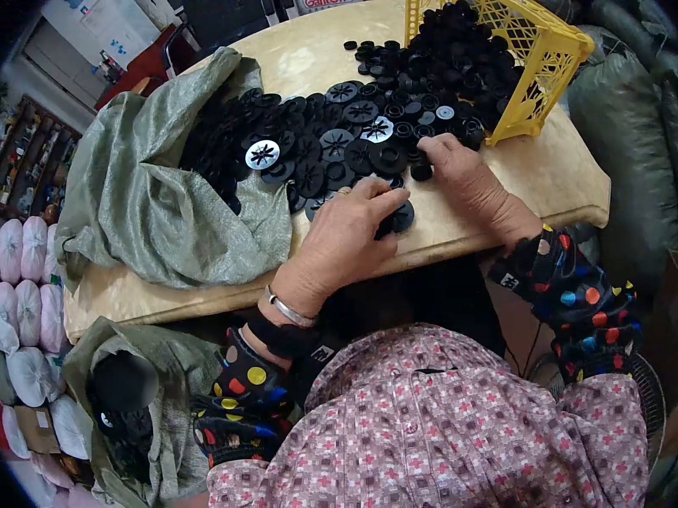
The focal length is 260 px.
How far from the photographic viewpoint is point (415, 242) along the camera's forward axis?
315mm

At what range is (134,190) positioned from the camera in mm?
412

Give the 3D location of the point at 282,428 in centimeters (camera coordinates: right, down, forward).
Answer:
(-6.1, 17.9, 22.0)

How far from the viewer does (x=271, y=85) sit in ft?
1.472

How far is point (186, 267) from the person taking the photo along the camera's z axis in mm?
329

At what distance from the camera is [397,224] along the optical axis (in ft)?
1.027

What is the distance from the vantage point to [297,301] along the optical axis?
0.228 metres

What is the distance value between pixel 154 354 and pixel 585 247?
1.263 m

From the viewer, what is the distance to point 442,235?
0.309 m

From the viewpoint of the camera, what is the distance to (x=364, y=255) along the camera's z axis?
234mm

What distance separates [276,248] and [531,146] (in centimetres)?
42.4

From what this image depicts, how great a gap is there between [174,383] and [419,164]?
1.530 feet

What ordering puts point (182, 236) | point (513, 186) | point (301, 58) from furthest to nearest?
point (301, 58) > point (182, 236) > point (513, 186)

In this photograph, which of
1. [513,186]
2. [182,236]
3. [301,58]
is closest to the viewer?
[513,186]

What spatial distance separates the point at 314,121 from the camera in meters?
0.357

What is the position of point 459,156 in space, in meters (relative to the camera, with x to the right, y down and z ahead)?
(0.131, -0.109, 0.251)

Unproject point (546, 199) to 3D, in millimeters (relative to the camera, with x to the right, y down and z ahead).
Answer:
(303, -84, 289)

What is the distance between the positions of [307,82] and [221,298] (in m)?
0.415

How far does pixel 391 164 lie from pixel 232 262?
0.251 meters

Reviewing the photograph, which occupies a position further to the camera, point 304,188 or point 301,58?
point 301,58

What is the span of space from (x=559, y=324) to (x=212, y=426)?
38.2cm
